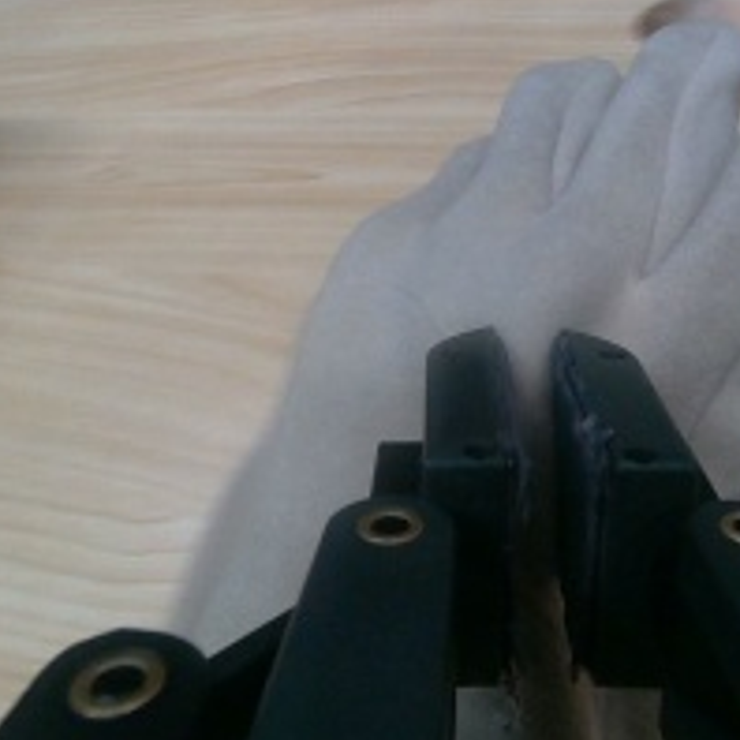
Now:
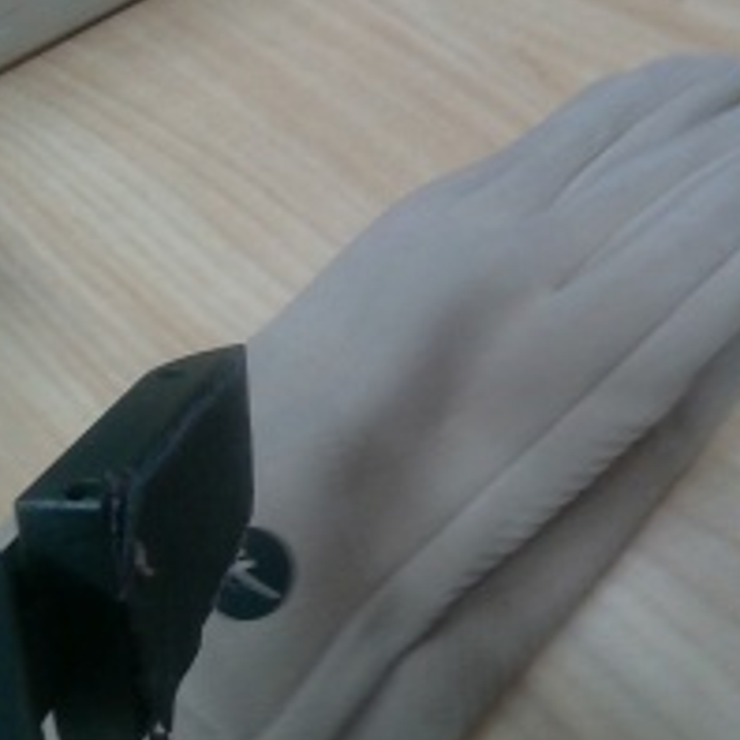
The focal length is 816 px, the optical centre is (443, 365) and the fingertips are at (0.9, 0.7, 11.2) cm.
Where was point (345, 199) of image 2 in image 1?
[123, 477]
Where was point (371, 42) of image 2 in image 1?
[78, 324]
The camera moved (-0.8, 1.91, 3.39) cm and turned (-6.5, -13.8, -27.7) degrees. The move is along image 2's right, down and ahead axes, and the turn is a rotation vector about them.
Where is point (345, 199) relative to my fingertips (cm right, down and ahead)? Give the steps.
Match in image 1: (123, 477)
Lens distortion: small
With the camera's turn undone = (123, 477) rotated by (6.5, 13.8, 27.7) degrees = (334, 277)
Parallax in y = 277 - 199 = 78 px
Pixels from centre = 277 - 365 = -88 px
Depth = (focal length · move down - pixels from centre · move ahead) / parallax = (816 · 1.91 - (-88) · 3.39) / 78 = (1558.56 - (-298.32)) / 78 = 1856.88 / 78 = 23.8 cm
Right of the camera = (x - centre x) · depth / focal length = (345 - 443) · 23.8 / 816 = -2.9 cm
Down from the camera = (y - centre y) · depth / focal length = (199 - 365) · 23.8 / 816 = -4.8 cm
Offset = (right, down, depth) - fingertips = (-2.9, -4.8, 23.8) - (0.9, 0.7, 11.2) = (-3.8, -5.5, 12.6) cm
Between the fingers? no
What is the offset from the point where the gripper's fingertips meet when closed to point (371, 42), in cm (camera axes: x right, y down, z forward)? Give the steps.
Match in image 1: (78, 324)
Lens distortion: small
With the camera's turn undone = (78, 324) rotated by (6.5, 13.8, 27.7) degrees = (361, 126)
Parallax in y = 126 - 42 = 84 px
Pixels from centre = 126 - 365 = -239 px
Depth = (focal length · move down - pixels from centre · move ahead) / parallax = (816 · 1.91 - (-239) · 3.39) / 84 = (1558.56 - (-810.21)) / 84 = 2368.77 / 84 = 28.2 cm
Right of the camera = (x - centre x) · depth / focal length = (371 - 443) · 28.2 / 816 = -2.5 cm
Down from the camera = (y - centre y) · depth / focal length = (42 - 365) · 28.2 / 816 = -11.2 cm
Offset = (right, down, depth) - fingertips = (-2.5, -11.2, 28.2) - (0.9, 0.7, 11.2) = (-3.4, -11.9, 17.0) cm
Between the fingers? no
